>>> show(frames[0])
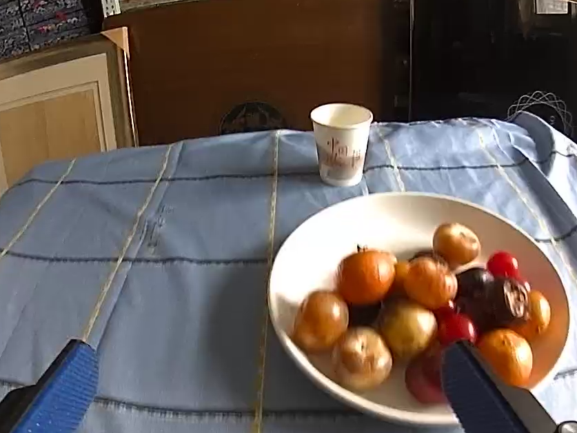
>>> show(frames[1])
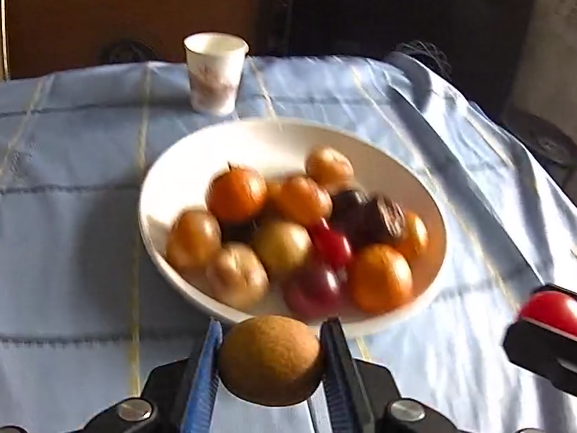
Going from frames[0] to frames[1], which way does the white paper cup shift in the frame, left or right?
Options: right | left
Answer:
left
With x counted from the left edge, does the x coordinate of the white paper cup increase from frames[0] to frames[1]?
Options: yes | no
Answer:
no
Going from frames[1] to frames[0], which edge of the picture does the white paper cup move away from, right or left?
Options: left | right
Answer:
left
